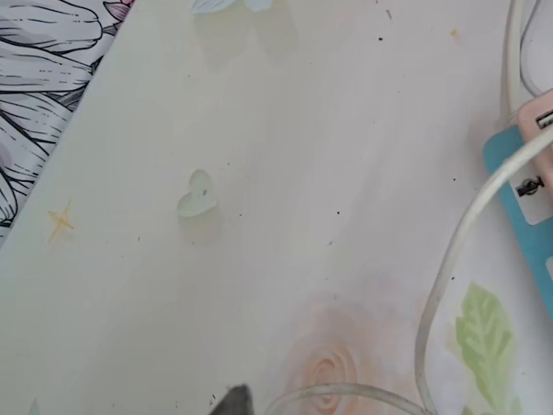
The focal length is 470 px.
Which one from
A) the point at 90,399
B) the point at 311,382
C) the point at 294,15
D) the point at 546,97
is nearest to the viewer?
the point at 546,97

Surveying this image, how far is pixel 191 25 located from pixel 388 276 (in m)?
0.27

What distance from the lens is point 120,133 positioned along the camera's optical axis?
1.433ft

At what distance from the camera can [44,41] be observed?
1.536 ft

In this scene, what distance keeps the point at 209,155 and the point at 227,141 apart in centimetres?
1.7

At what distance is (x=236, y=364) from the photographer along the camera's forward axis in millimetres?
323

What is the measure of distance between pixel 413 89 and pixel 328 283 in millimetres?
125

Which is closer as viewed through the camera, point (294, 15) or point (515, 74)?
point (515, 74)

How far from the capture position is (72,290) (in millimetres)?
422

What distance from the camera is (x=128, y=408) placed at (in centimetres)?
36.5

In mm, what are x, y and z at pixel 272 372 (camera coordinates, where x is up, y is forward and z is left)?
(-90, 307, -3)

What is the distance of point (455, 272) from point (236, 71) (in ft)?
0.74

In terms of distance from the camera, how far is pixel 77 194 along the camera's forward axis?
1.465 feet

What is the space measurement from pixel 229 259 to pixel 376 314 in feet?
0.37

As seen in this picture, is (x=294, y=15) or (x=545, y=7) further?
(x=294, y=15)

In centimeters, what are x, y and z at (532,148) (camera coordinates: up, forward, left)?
(2.1, 16.5, -9.9)

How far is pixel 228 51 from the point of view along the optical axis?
1.283 ft

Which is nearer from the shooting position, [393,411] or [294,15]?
[393,411]

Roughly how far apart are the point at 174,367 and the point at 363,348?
5.27 inches

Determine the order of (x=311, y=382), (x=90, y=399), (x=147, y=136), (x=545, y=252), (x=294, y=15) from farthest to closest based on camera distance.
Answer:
1. (x=147, y=136)
2. (x=90, y=399)
3. (x=294, y=15)
4. (x=311, y=382)
5. (x=545, y=252)

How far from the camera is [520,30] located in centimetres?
25.2

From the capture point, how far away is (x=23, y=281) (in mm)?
454

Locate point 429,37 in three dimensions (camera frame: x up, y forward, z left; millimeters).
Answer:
(105, 291, -100)
